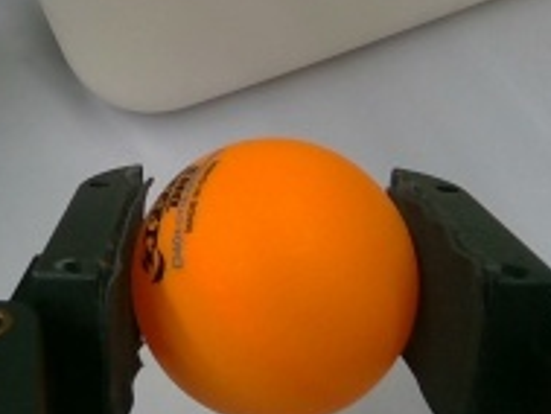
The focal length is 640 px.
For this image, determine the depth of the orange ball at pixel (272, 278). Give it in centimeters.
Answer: It's roughly 6.5 centimeters from the lens.
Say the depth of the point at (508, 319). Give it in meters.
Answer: Around 0.068 meters.
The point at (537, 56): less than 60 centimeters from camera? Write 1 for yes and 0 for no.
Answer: 1
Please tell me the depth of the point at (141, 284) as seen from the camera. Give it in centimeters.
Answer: Depth: 7.2 centimeters.
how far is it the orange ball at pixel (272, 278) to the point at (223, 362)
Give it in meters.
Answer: It comes to 0.011 meters.
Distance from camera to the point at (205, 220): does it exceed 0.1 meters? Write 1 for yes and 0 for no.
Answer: 0
